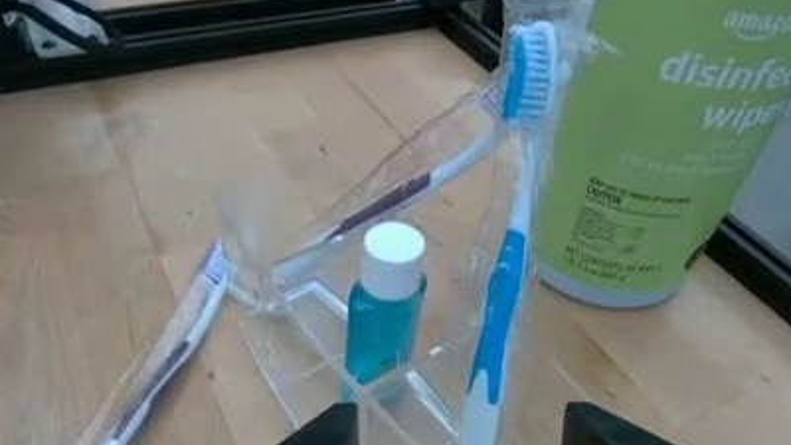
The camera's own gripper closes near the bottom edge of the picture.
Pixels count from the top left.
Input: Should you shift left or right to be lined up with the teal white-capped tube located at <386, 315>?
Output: left
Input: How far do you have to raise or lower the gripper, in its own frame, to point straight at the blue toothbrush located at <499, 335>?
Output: 23 mm down
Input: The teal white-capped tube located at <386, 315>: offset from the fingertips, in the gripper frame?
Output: 15 mm to the left / 32 mm down / 140 mm forward
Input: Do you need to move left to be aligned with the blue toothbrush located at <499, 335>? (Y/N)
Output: N
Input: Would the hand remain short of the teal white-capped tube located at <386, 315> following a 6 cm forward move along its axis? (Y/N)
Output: Y
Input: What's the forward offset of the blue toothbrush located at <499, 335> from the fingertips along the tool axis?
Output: 97 mm
